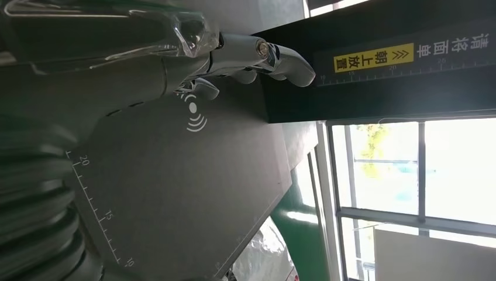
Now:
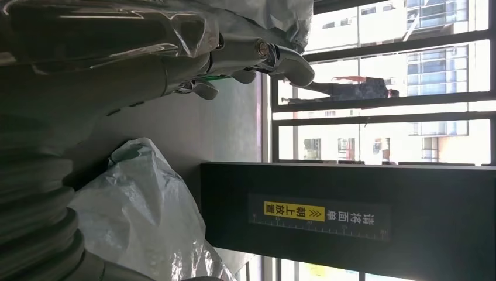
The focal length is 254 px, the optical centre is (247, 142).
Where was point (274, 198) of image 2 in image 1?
[345, 50]
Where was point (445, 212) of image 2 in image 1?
out of view
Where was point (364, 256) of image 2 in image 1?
[472, 90]
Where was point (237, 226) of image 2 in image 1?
[304, 95]
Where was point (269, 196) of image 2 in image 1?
[339, 49]
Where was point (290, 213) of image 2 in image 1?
[368, 62]
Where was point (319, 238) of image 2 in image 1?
[406, 83]
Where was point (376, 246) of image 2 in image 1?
[490, 74]
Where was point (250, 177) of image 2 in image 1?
[312, 33]
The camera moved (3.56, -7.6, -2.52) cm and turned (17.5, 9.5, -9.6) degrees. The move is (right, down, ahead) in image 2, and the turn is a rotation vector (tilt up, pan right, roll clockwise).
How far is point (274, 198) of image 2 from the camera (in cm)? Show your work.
In image 1: (345, 50)
Lens distortion: small
Corrected for the turn = (345, 50) rotated by (-17.5, -9.5, 9.6) degrees = (302, 146)
Shift in y = 146 - 198 = -52 px
Pixels from centre = 146 - 142 = 4 px
Depth = (focal length * move down - pixels from centre * move ahead) / shift = (254 * (-7.6) - 4 * (-2.52)) / (-52) = (-1930.4 - (-10.08)) / (-52) = -1920.32 / (-52) = 36.9 cm
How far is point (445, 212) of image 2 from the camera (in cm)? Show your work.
In image 1: out of view, so can't triangulate
Estimated depth: about 28.3 cm
